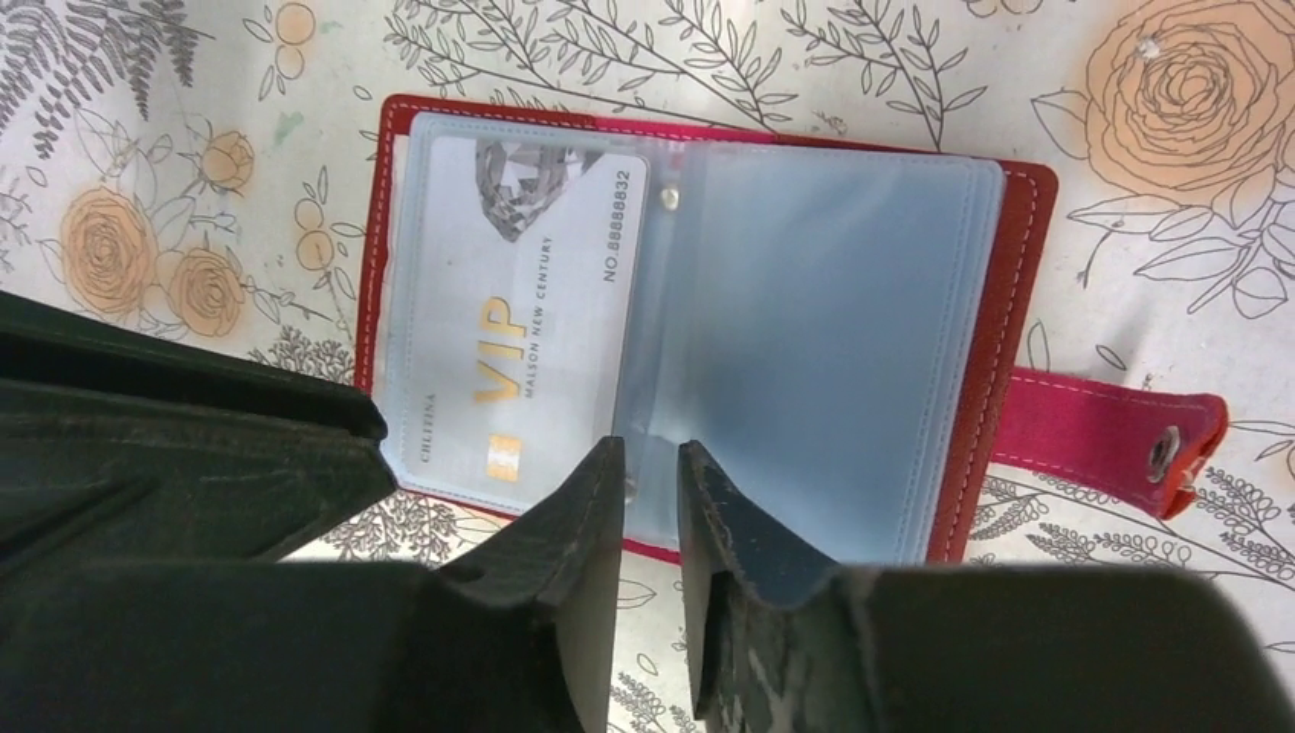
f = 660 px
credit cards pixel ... (512, 298)
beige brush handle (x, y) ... can't see any beige brush handle
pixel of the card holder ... (794, 306)
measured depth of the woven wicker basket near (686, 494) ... can't see any woven wicker basket
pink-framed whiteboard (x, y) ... not in this picture
